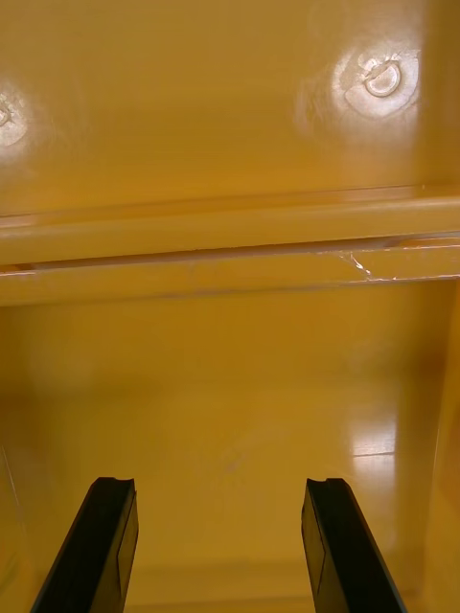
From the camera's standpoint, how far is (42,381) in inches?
9.65

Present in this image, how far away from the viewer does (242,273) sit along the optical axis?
0.533 feet

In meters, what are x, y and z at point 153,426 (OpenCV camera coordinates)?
(-0.046, 0.082, 0.256)

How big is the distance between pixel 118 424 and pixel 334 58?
25.3 centimetres

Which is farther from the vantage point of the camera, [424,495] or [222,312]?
[424,495]

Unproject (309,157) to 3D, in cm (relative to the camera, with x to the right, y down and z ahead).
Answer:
(4.8, -8.3, 20.9)

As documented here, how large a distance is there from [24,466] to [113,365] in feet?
0.342

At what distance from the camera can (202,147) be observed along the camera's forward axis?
20.7 centimetres

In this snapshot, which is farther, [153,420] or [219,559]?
[219,559]

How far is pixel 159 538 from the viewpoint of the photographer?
28.2 cm

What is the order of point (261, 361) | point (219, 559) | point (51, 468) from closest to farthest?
point (261, 361) → point (51, 468) → point (219, 559)

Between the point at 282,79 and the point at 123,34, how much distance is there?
85 mm

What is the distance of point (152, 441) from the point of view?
0.849ft

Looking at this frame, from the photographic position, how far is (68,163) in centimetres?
20.8

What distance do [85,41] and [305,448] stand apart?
0.908 feet

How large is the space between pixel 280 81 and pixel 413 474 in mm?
273

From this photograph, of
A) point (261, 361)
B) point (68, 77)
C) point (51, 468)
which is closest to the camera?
point (68, 77)

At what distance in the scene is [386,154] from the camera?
0.688 feet

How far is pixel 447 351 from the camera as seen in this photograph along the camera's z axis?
0.797 ft

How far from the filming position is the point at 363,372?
0.246 meters

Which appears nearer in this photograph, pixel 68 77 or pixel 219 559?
pixel 68 77

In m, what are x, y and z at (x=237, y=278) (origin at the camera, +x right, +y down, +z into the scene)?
(0.007, -0.012, 0.163)

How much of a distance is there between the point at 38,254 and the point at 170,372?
0.116 metres
